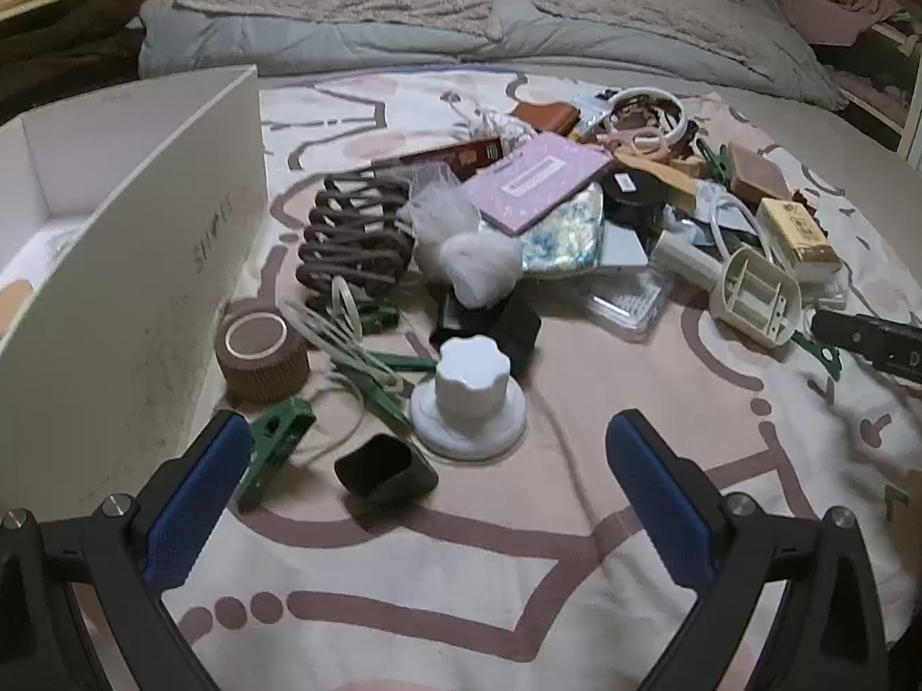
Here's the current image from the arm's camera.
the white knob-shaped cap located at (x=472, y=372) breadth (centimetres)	2.9
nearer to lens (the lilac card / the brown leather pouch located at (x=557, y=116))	lilac card
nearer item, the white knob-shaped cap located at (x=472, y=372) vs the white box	white box
